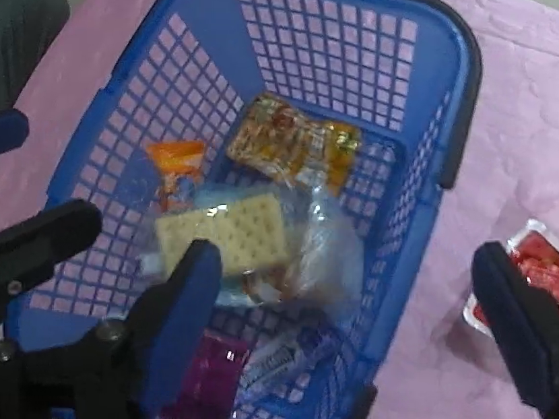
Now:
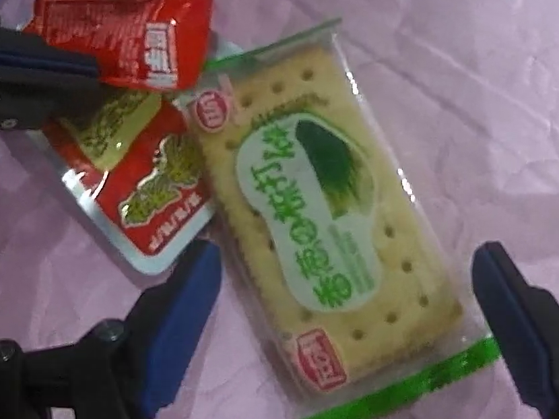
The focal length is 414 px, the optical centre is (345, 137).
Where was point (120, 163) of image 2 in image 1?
out of view
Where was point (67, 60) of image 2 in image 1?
moved
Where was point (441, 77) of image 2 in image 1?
out of view
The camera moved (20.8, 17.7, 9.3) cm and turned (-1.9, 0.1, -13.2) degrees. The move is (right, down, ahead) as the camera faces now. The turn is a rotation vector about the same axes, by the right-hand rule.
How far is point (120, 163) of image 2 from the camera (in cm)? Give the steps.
Same point in image 1: out of view, so can't triangulate
Depth ≈ 13.2 cm
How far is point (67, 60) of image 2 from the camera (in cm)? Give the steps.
Same point in image 1: it moved, so can't triangulate
Depth ≈ 11.0 cm
